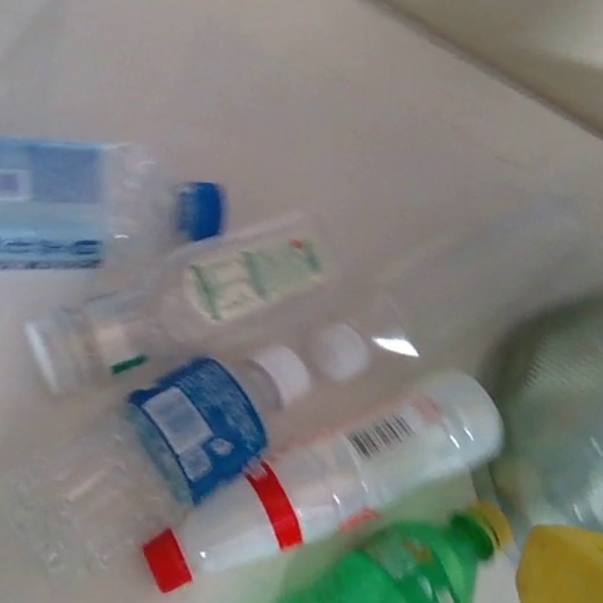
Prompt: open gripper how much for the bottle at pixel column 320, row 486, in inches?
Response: ~1.8 inches

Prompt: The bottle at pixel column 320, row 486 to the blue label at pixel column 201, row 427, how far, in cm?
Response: ~7.4 centimeters

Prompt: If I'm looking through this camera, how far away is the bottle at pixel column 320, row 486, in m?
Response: ~0.294 meters

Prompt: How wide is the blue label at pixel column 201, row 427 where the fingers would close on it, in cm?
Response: ~5.2 centimeters

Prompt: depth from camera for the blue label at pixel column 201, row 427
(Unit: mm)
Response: ~266 millimeters

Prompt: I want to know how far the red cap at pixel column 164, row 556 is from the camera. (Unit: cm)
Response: ~28.4 centimeters

